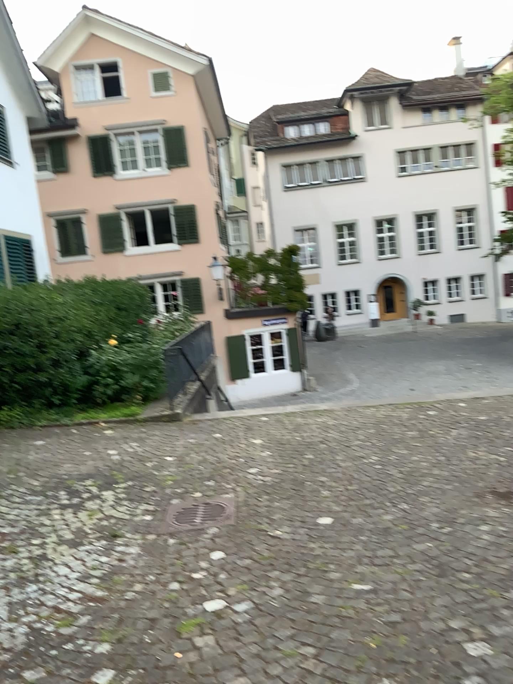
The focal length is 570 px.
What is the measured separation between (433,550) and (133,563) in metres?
1.90

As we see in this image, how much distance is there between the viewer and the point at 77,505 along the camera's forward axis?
16.2 feet

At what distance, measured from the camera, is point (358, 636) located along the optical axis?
2.66m

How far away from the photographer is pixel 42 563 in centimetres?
380

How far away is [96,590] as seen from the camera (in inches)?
133

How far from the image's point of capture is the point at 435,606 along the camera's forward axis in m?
2.84

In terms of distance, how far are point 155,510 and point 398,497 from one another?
196 centimetres

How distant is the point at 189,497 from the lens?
4934 millimetres

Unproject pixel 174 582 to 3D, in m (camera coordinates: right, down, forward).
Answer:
(-0.50, 1.45, 3.39)

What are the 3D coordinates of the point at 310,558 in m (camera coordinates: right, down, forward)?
(0.33, 1.36, 3.53)

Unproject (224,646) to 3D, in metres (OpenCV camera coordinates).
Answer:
(-0.16, 1.45, 2.69)

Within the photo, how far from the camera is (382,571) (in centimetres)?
325

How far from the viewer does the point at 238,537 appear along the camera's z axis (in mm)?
3982

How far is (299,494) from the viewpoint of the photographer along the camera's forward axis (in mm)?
4680
